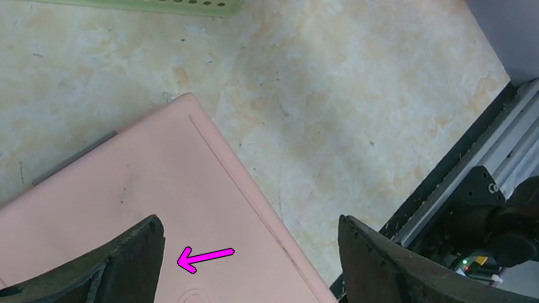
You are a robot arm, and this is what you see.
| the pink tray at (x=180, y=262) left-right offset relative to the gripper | Left 0.051 m |
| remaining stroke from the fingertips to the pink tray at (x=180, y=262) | 0.040 m |
